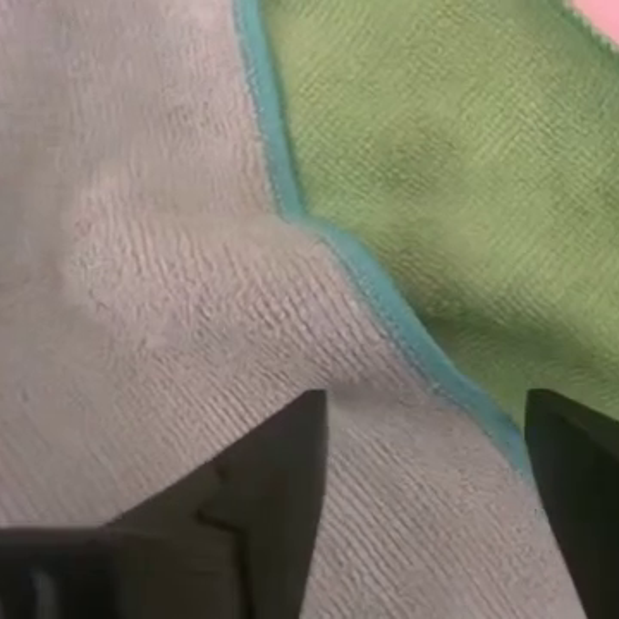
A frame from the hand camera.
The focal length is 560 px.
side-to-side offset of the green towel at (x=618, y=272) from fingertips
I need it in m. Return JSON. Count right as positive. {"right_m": 0.04}
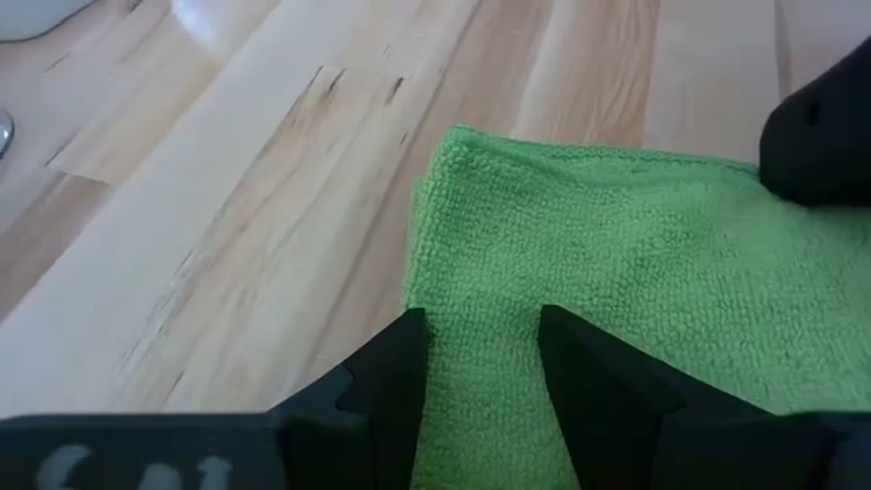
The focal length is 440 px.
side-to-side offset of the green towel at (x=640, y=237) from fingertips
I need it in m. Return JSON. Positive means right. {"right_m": 0.05}
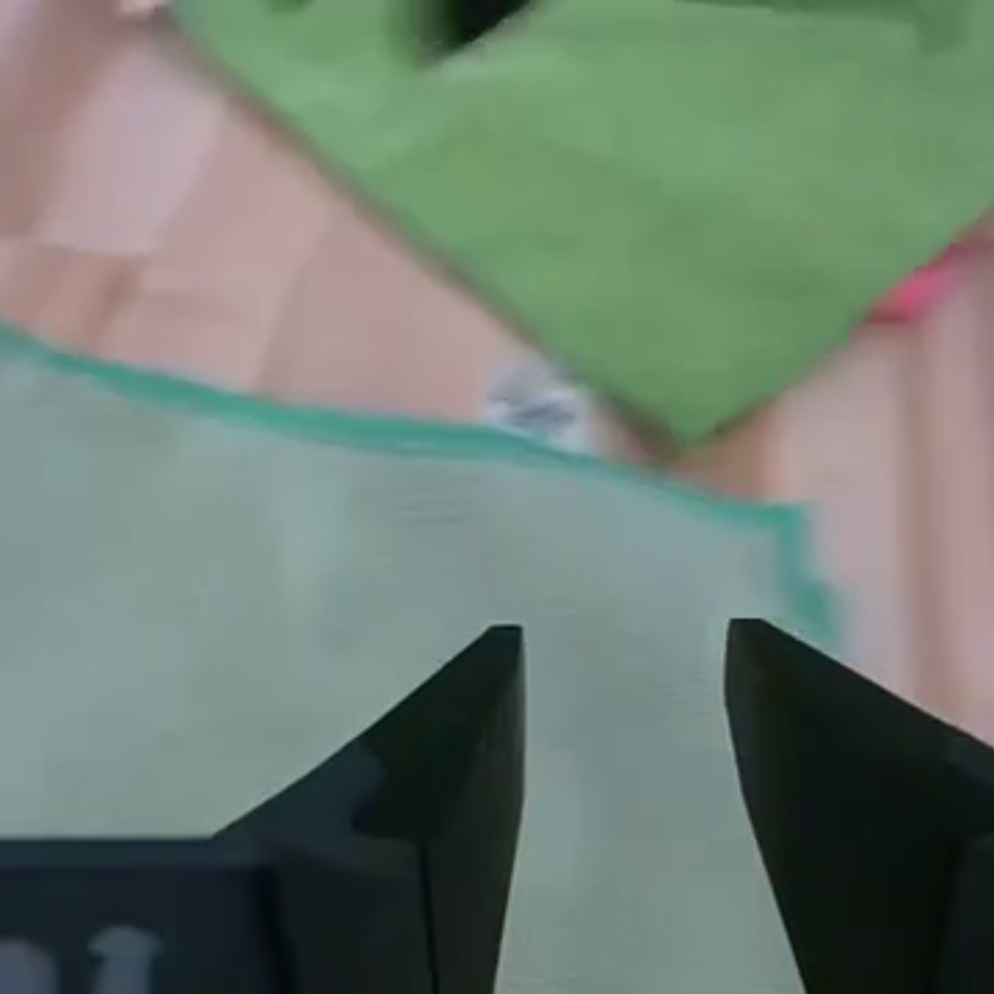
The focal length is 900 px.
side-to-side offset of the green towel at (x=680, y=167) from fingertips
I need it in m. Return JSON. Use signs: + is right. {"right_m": 0.03}
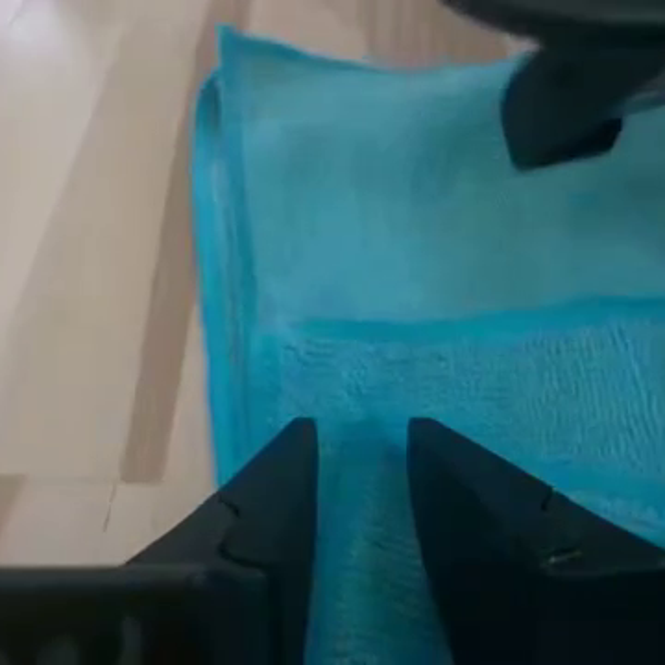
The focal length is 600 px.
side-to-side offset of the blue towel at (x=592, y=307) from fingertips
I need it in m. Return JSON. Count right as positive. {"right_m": 0.05}
